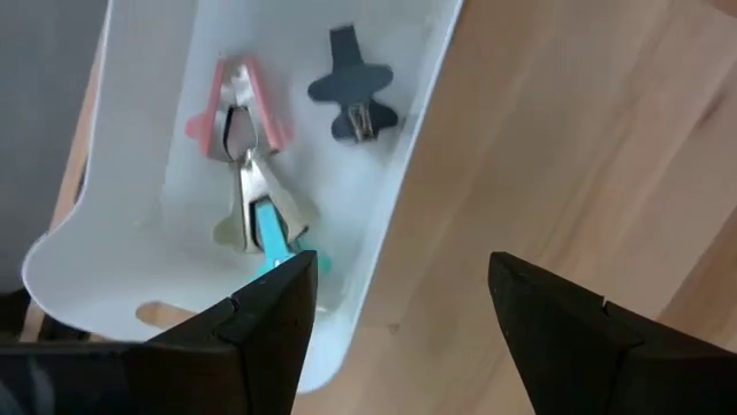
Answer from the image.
Measured at the fingertips, my distance to the white bin @ (151,173) is 16.6 cm.
